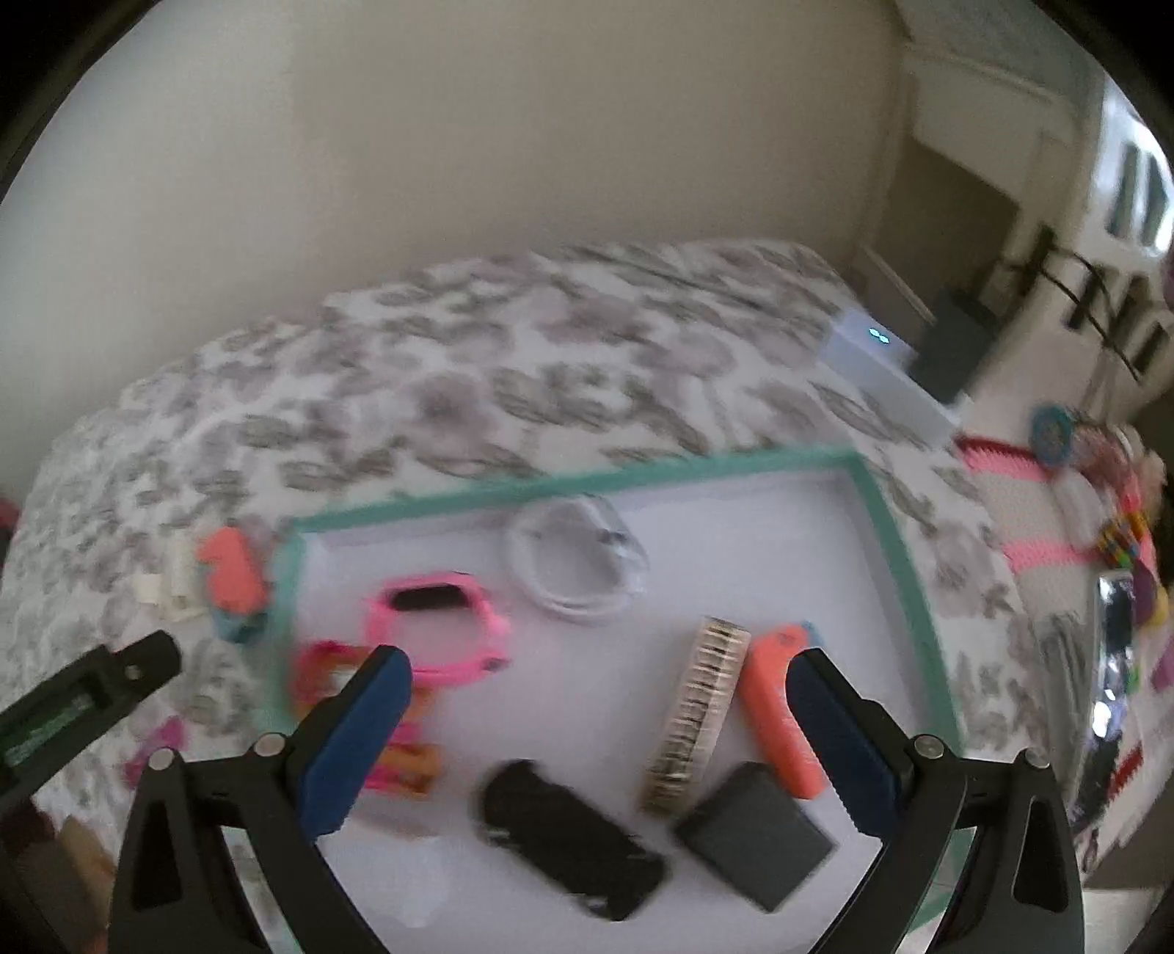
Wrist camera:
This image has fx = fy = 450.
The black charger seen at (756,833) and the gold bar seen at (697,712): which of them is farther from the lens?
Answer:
gold bar
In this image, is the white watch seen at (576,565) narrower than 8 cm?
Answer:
yes
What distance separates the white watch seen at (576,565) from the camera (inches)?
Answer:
8.1
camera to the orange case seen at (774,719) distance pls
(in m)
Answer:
0.149
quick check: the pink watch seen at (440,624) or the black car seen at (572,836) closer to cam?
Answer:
black car
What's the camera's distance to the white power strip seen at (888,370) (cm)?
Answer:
24.1
